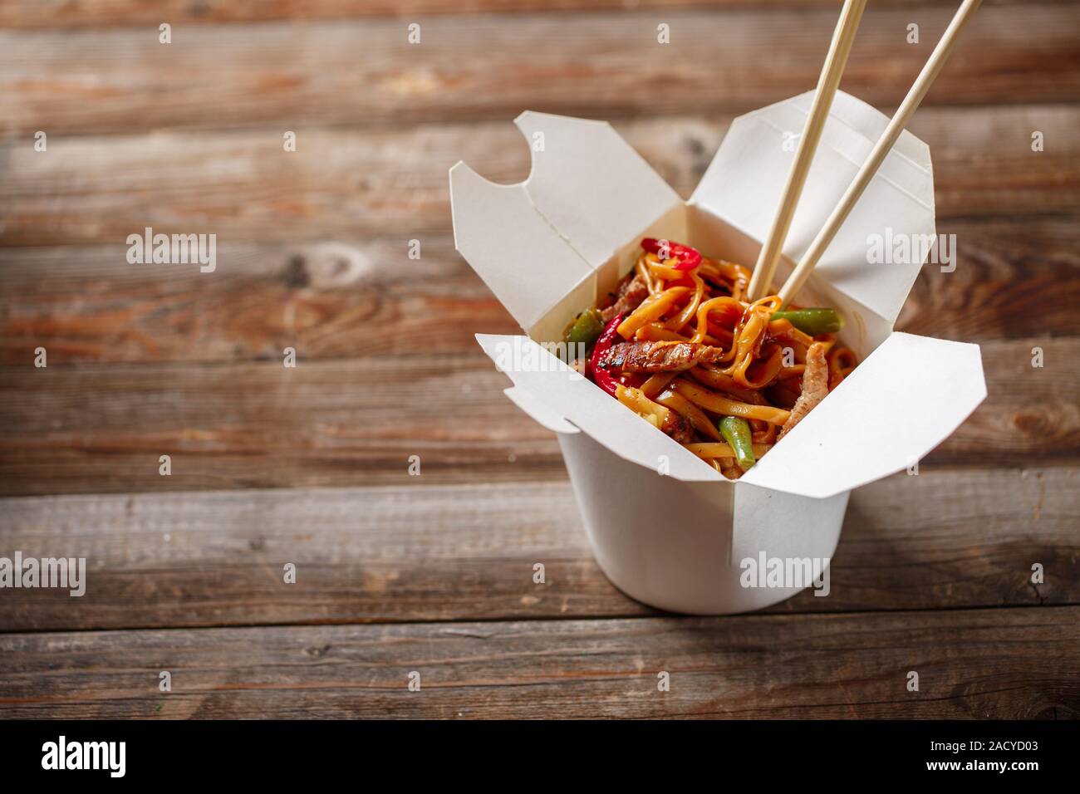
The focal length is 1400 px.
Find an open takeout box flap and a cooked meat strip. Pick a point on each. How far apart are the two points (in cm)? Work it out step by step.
Open takeout box flap: pixel (878, 417), depth ≈ 42.0 cm
Cooked meat strip: pixel (659, 356), depth ≈ 46.2 cm
Offset across the image ≈ 6.5 cm
Depth offset = 46.2 - 42.0 = 4.2 cm
Straight-line distance = √(offset across the image² + depth offset²) = √(6.5² + 4.2²) = 7.7 cm
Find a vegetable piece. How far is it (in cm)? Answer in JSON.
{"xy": [601, 353], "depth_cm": 47.9}
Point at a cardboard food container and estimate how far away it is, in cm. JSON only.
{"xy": [730, 222], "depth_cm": 49.6}
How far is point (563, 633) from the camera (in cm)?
52.9
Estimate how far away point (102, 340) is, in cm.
62.9
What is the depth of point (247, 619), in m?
0.541
